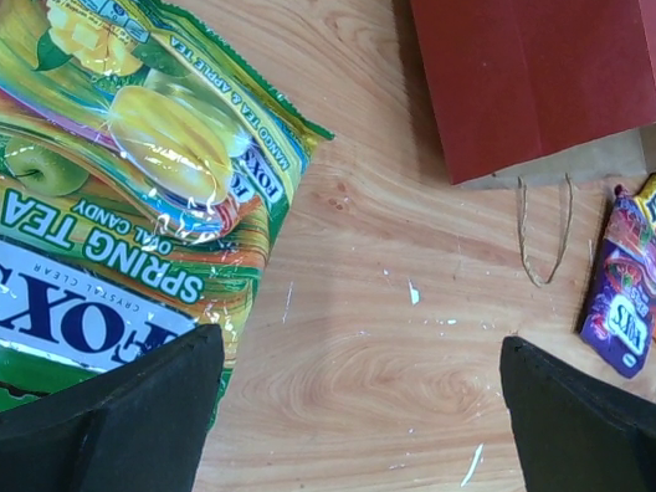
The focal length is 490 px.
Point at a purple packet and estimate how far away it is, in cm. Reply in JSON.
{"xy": [629, 283], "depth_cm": 46.7}
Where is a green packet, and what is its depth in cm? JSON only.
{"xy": [132, 162], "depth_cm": 17.4}
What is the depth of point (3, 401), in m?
0.169
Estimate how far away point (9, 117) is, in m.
0.152
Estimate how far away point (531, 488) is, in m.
0.120
